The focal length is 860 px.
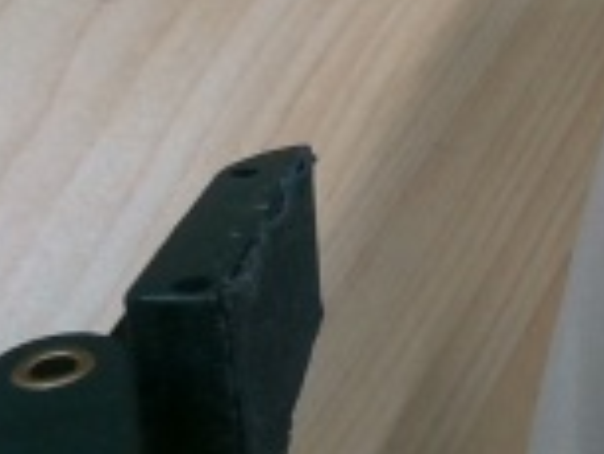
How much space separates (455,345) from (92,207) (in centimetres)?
6.8

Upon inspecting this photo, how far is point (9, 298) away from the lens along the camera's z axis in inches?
5.79

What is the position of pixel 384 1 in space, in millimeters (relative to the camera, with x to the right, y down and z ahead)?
(19, -51, 195)

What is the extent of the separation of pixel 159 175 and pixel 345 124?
1.48 inches

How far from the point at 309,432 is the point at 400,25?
9.6 centimetres

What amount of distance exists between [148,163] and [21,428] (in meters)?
0.09

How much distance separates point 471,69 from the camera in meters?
0.19

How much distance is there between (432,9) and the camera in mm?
196

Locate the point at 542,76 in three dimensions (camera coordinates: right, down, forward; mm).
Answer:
(55, -34, 189)

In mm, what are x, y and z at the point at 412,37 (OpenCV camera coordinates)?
(25, -42, 190)

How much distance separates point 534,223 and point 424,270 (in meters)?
0.03

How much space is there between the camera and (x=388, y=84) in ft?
0.59

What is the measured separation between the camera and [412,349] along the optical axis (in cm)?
14.8

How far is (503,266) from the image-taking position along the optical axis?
0.16 m

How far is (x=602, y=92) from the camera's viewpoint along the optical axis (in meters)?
0.19

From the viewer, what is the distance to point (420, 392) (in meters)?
0.14

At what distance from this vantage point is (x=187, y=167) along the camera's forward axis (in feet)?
0.54

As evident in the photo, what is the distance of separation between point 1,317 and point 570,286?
9.5 cm
